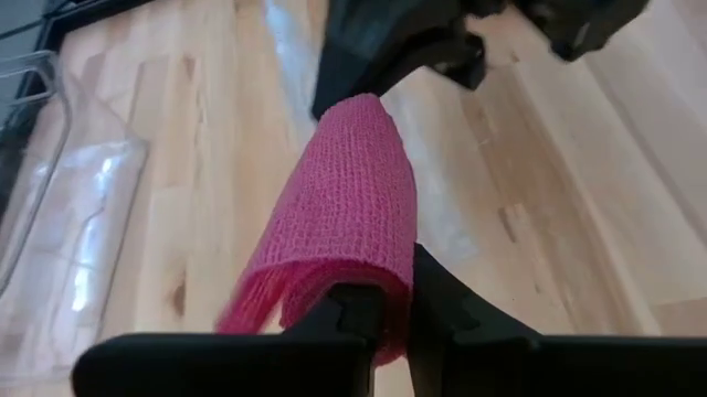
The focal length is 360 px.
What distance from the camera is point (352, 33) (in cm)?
15.8

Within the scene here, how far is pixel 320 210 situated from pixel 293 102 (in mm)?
282

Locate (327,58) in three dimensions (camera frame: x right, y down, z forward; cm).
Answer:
(-1.3, -6.6, 16.5)

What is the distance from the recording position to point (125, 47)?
1.519 ft

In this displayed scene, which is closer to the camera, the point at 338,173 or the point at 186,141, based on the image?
the point at 338,173

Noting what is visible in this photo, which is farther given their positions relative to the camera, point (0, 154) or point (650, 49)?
point (0, 154)

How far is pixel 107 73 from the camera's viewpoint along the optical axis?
0.448 meters

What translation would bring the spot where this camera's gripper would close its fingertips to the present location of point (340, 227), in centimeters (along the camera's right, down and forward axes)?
(-1.4, -1.3, -2.4)

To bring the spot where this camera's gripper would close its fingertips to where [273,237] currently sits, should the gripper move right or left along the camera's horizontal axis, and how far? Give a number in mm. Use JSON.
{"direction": "left", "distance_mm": 31}

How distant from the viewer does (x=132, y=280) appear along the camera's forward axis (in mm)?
305

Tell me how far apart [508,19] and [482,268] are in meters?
0.240

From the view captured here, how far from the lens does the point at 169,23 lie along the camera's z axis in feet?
1.518

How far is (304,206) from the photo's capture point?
0.313 feet

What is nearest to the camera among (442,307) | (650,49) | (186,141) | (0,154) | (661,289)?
(442,307)

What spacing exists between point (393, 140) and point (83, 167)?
40.6 cm

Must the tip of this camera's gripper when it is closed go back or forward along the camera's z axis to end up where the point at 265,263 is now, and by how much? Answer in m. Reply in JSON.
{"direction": "back", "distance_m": 0.025}

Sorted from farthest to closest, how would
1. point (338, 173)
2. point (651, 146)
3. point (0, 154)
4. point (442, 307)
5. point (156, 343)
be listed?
point (0, 154)
point (651, 146)
point (338, 173)
point (442, 307)
point (156, 343)

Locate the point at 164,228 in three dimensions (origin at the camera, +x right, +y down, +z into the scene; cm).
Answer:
(-17.3, 2.4, 32.1)

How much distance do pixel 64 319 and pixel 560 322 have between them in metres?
0.386

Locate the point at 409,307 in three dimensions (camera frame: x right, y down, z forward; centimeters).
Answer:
(1.2, 2.4, 8.3)

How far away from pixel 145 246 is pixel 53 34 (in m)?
0.405

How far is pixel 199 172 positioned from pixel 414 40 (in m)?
0.251

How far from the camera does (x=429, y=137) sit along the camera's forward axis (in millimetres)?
295

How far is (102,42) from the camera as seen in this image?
18.97 inches

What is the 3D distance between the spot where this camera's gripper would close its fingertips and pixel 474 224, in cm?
16.3

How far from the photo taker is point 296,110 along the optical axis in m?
0.344

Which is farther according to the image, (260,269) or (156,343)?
(260,269)
